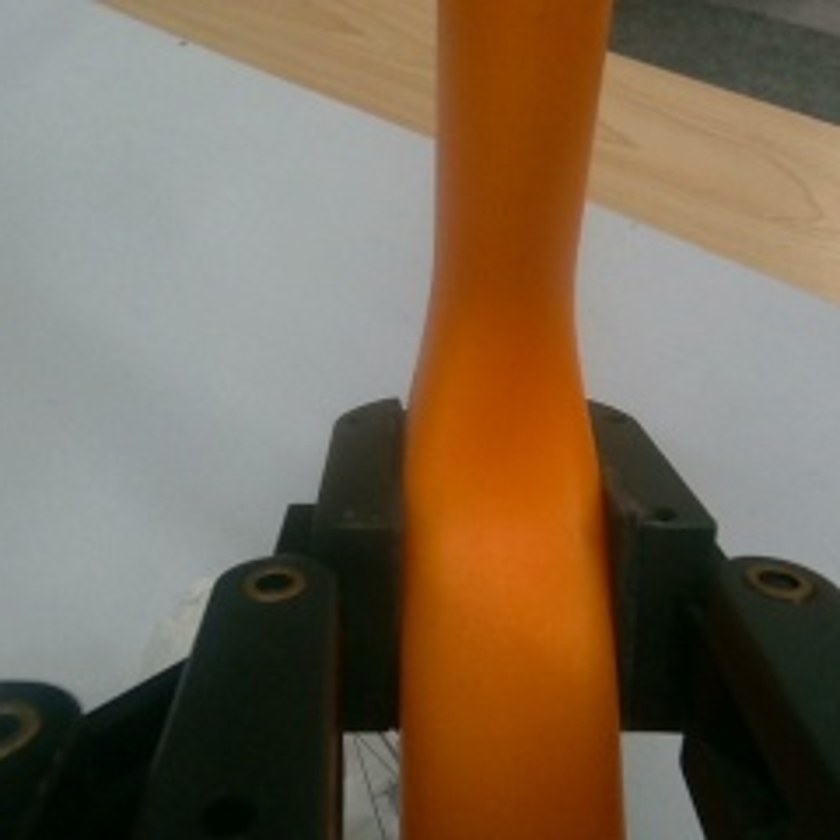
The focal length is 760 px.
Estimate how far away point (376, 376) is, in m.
0.218
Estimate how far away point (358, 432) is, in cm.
9.8
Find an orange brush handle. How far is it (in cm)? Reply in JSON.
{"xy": [509, 621], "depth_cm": 7.4}
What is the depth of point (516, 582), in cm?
7.7
